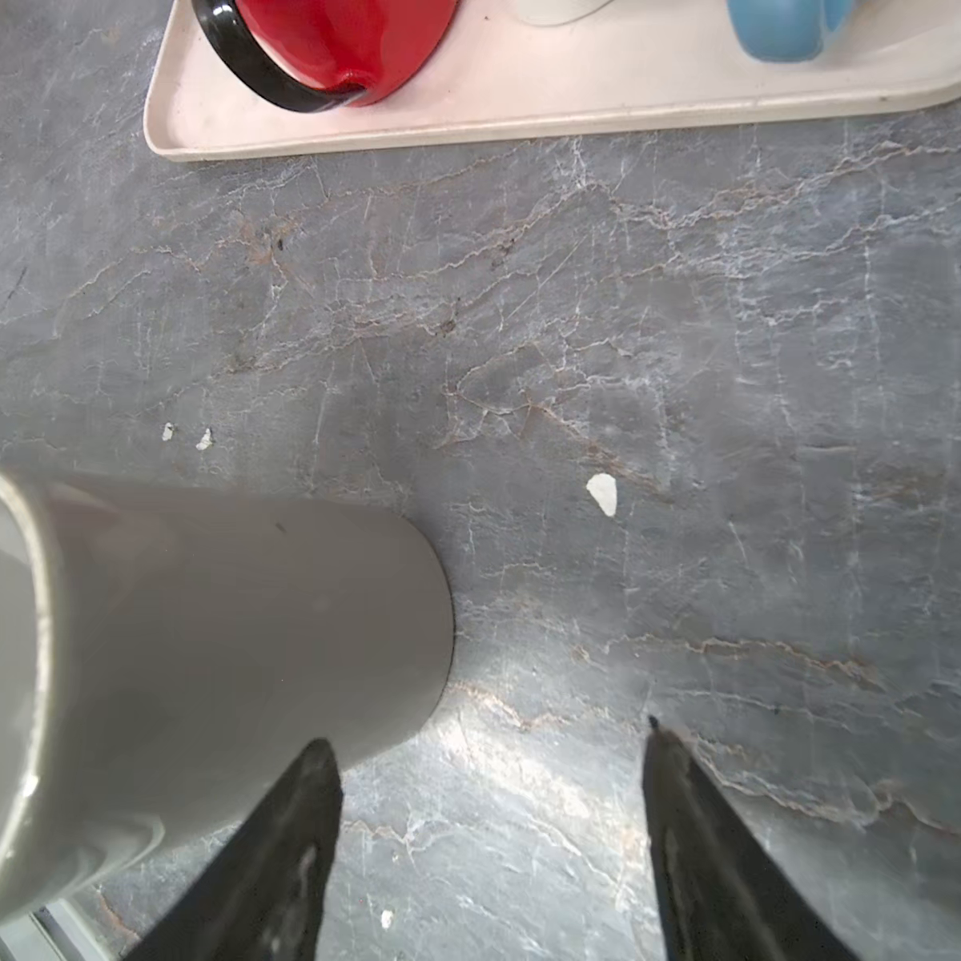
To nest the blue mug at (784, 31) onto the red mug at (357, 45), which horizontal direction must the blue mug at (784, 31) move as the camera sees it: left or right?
Left
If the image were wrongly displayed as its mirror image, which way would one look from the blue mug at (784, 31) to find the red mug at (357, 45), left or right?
Right
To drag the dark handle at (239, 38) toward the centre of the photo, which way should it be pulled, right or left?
Right
